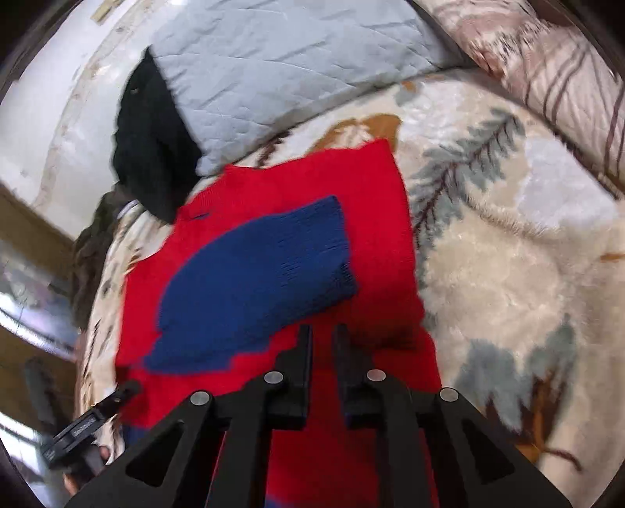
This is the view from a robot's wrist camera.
Q: the depth at point [113, 223]? (Unit: metres)
A: about 0.542 meters
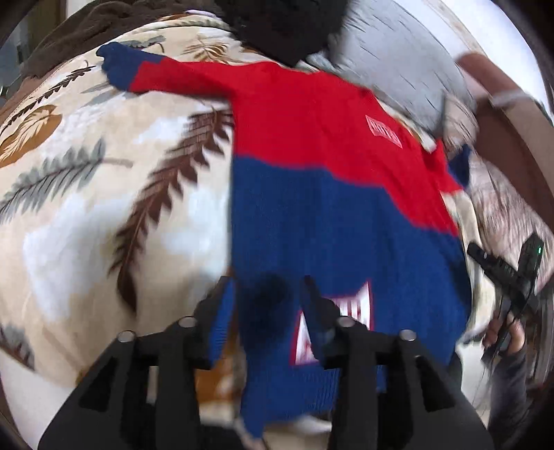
Q: the depth at point [343, 323]? (Unit: metres)
A: about 0.077 meters
